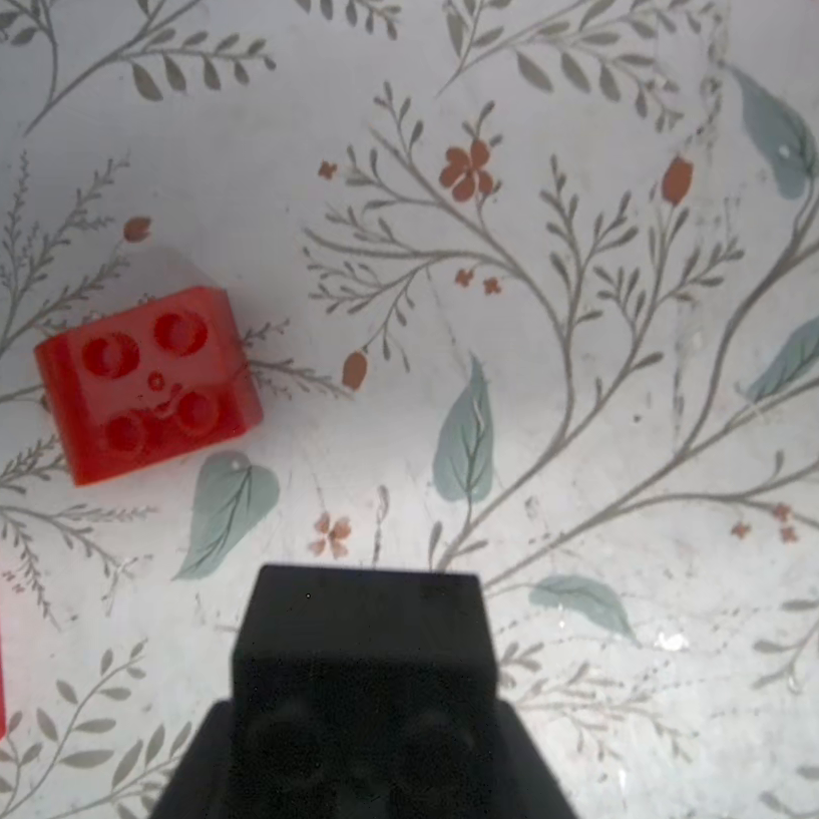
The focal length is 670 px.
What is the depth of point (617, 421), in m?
0.157
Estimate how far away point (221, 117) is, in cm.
16.0
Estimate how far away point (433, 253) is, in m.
0.158
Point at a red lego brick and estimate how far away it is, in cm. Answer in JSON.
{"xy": [151, 392], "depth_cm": 14.6}
